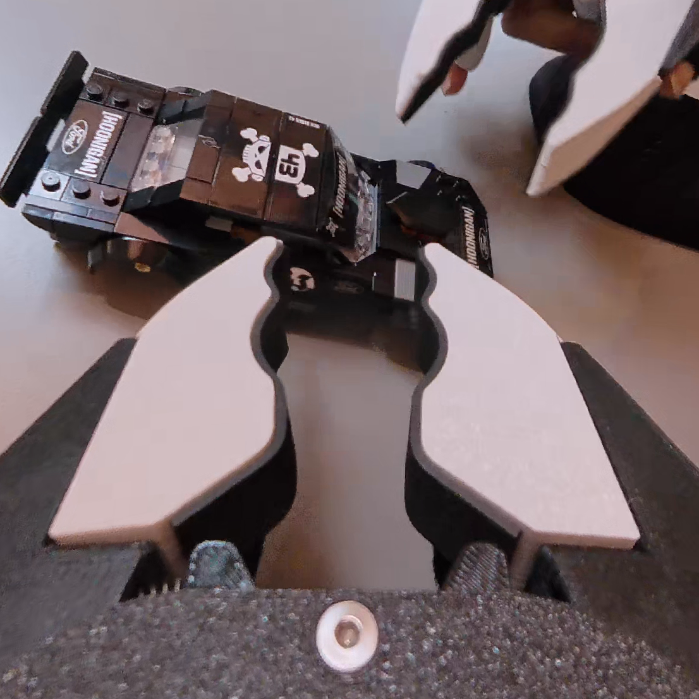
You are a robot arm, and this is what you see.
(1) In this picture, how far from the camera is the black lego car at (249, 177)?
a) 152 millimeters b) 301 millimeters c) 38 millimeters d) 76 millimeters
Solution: a
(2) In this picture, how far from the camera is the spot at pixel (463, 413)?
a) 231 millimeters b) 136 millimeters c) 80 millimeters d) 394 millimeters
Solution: c
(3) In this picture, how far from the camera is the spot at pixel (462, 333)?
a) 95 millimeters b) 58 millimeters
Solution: a
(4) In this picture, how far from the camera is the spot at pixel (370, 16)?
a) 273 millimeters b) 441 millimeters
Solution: a
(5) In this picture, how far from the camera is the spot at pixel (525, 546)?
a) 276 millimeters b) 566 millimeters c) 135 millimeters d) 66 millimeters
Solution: d
